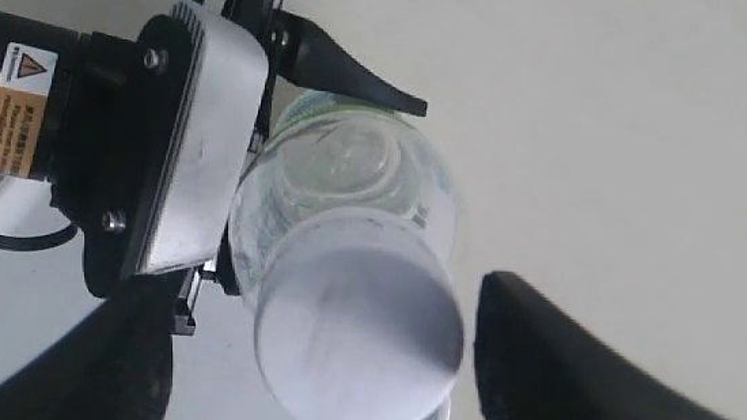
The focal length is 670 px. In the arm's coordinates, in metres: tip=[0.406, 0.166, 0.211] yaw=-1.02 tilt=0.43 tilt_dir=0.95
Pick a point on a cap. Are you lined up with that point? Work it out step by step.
Cap: pixel (361, 333)
Spot straight below the gripper: (328, 324)
Error right in the image ≈ 0.006 m
Error up in the image ≈ -0.001 m
Image right, in the arm's axes = (cos(yaw), sin(yaw)) = (cos(-1.02), sin(-1.02)) = (0.523, -0.852)
Image up, in the arm's axes = (-sin(yaw), cos(yaw)) = (0.852, 0.523)
Move = error right * image right + error up * image up = 0.006 * (0.523, -0.852) + (-0.001) * (0.852, 0.523) = (0.002, -0.006) m
New position = tip + move = (0.406, 0.166) + (0.002, -0.006) = (0.408, 0.160) m
Distance to move = sqrt(0.002^2 + (-0.006)^2) = 0.006 m
Lined up (within 0.02 m)? 0.006 < 0.02, so yes
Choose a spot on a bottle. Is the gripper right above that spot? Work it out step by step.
Bottle: pixel (345, 211)
Spot straight below the gripper: (328, 324)
Error right in the image ≈ 0.002 m
Error up in the image ≈ 0.020 m
Image right, in the arm's axes = (cos(yaw), sin(yaw)) = (cos(-1.02), sin(-1.02)) = (0.523, -0.852)
Image up, in the arm's axes = (-sin(yaw), cos(yaw)) = (0.852, 0.523)
Move = error right * image right + error up * image up = 0.002 * (0.523, -0.852) + 0.020 * (0.852, 0.523) = (0.018, 0.009) m
New position = tip + move = (0.406, 0.166) + (0.018, 0.009) = (0.424, 0.175) m
Distance to move = sqrt(0.018^2 + 0.009^2) = 0.02012 m
Lined up (within 0.02 m)? 0.02012 >= 0.02, so no
